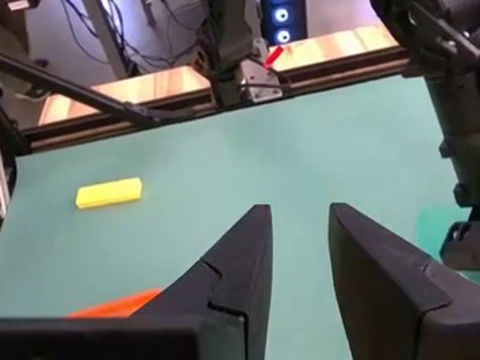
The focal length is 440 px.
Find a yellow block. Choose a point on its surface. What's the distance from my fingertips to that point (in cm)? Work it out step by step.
Where the fingertips would meet: pixel (310, 230), depth ≈ 10.9 cm
Yellow block: pixel (118, 191), depth ≈ 63.6 cm
Forward = object depth − fingertip depth = 63.6 − 10.9 = 52.7 cm
Right of the fingertips ≈ -22.6 cm
Down from the fingertips ≈ 3.4 cm
Distance = √(forward² + right² + down²) = √(52.7² + (-22.6)² + 3.4²) = 57.4 cm
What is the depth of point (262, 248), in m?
0.08
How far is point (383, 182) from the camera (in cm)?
59.3
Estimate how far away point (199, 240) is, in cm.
57.0
